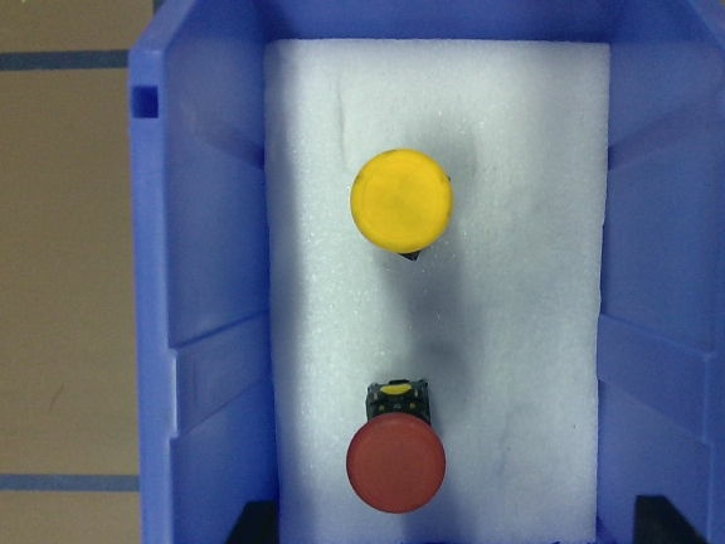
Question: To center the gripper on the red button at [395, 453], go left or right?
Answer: Looks like left.

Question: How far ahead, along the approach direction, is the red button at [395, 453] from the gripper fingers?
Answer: Estimated 6.4 centimetres.

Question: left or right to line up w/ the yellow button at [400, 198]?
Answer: Left, I think.

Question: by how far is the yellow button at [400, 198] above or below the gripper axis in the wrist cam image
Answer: Should be 9.0 centimetres up.

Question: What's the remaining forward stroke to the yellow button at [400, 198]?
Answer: 6.9 centimetres.

